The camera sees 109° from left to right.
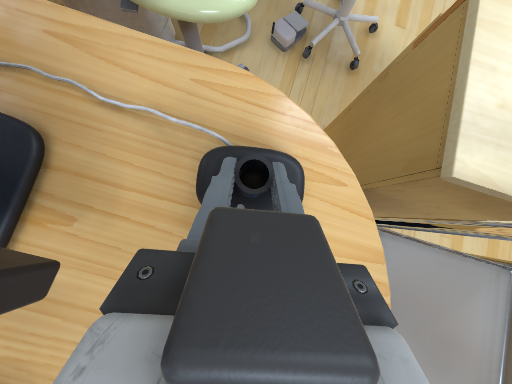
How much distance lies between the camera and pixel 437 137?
337mm

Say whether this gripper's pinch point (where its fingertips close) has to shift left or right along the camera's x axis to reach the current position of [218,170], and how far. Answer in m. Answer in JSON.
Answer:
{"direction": "left", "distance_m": 0.034}

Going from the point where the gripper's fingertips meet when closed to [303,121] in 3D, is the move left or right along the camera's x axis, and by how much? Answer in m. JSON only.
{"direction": "right", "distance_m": 0.068}

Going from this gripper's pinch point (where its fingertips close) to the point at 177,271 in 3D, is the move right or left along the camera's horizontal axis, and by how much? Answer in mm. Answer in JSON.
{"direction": "left", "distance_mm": 22}

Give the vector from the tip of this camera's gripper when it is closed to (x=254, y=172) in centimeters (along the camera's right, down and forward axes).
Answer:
(0.1, 0.4, 0.6)

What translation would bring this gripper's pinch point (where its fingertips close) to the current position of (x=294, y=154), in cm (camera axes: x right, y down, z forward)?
(5.4, -2.8, 7.7)

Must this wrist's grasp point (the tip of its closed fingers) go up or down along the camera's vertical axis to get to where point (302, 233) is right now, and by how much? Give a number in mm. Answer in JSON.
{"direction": "down", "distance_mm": 32}

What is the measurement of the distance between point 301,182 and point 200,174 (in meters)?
0.098

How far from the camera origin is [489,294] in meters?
0.441

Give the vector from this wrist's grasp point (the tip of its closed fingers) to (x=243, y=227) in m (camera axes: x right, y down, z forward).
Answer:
(-0.001, 0.031, -0.123)

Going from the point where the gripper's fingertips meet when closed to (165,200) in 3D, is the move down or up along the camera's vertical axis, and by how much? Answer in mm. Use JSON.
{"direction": "down", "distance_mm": 33}

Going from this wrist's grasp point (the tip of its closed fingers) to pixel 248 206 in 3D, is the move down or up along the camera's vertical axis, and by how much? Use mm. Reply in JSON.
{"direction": "down", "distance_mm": 36}

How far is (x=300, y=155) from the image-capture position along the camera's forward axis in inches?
9.64

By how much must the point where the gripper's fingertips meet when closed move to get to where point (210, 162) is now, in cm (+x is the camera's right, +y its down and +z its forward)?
(-4.1, -0.6, 0.7)

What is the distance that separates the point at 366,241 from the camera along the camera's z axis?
0.239m

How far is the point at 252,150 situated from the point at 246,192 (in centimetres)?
5.7

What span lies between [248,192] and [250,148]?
5.9cm

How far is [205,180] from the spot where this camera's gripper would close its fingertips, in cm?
4.7

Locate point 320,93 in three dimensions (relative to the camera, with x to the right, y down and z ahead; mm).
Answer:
(382, -583, 1077)

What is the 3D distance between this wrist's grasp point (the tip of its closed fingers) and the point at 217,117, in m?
0.117
